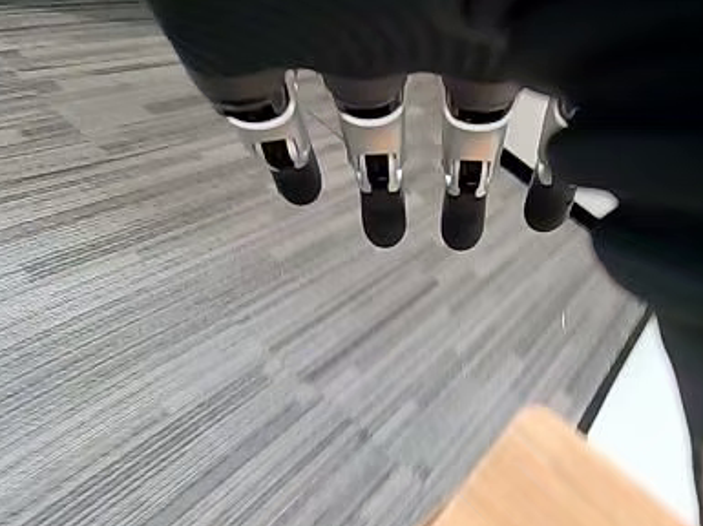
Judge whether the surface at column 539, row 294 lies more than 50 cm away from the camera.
yes
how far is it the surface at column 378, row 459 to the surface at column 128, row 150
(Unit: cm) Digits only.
60.4
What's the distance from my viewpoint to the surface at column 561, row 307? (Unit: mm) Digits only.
961
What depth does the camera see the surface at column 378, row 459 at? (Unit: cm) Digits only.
68.1
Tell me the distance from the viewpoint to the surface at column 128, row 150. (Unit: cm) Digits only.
94.6
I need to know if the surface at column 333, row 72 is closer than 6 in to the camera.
yes
